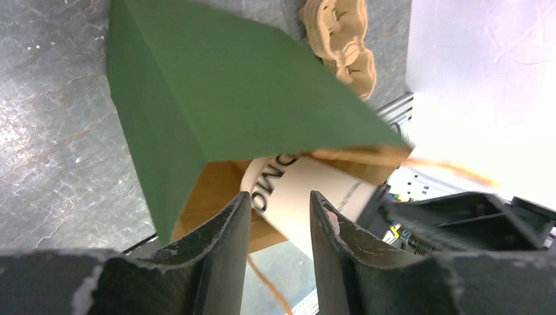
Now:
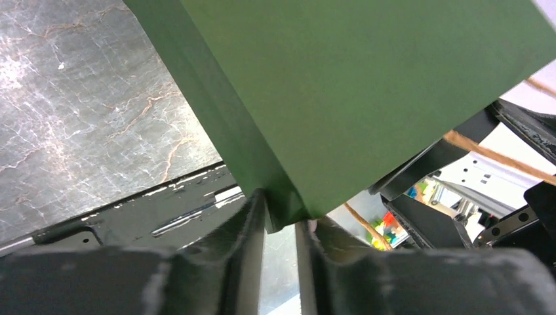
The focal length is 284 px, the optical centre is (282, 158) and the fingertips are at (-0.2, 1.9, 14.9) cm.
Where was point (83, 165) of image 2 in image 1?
[99, 227]
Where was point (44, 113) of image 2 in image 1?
[68, 195]
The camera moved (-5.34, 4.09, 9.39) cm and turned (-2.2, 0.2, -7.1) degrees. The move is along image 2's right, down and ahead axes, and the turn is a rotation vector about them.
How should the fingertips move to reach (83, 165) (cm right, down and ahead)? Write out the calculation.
Match in image 1: (99, 227)
Lens distortion: small
With the camera's turn undone = (99, 227) rotated by (2.2, -0.2, 7.1) degrees = (92, 193)
Parallax in y = 193 - 165 = 28 px
Pixels from centre = 193 - 158 = 35 px
Depth = (focal length * move down - pixels from centre * move ahead) / parallax = (284 * 4.09 - 35 * 9.39) / 28 = (1161.56 - 328.65) / 28 = 832.91 / 28 = 29.7 cm
Right of the camera: about -21.0 cm
Down from the camera: about 0.8 cm
Offset = (right, down, depth) - fingertips = (-21.0, 0.8, 29.7) - (-0.2, 1.9, 14.9) = (-20.8, -1.1, 14.8) cm
Between the fingers? no
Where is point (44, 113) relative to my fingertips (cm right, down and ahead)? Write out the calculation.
Match in image 1: (68, 195)
Lens distortion: small
With the camera's turn undone = (68, 195) rotated by (2.2, -0.2, 7.1) degrees = (65, 157)
Parallax in y = 157 - 113 = 44 px
Pixels from centre = 157 - 158 = -1 px
Depth = (focal length * move down - pixels from centre * move ahead) / parallax = (284 * 4.09 - (-1) * 9.39) / 44 = (1161.56 - (-9.39)) / 44 = 1170.95 / 44 = 26.6 cm
Right of the camera: about -22.6 cm
Down from the camera: about -4.3 cm
Offset = (right, down, depth) - fingertips = (-22.6, -4.3, 26.6) - (-0.2, 1.9, 14.9) = (-22.4, -6.2, 11.7) cm
Between the fingers? no
